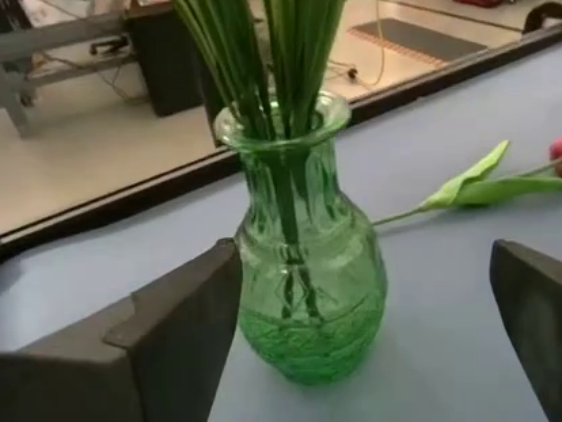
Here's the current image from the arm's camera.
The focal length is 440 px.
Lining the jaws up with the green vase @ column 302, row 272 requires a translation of 21 mm left and 37 mm down.
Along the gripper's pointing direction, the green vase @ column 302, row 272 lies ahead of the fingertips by 53 mm.
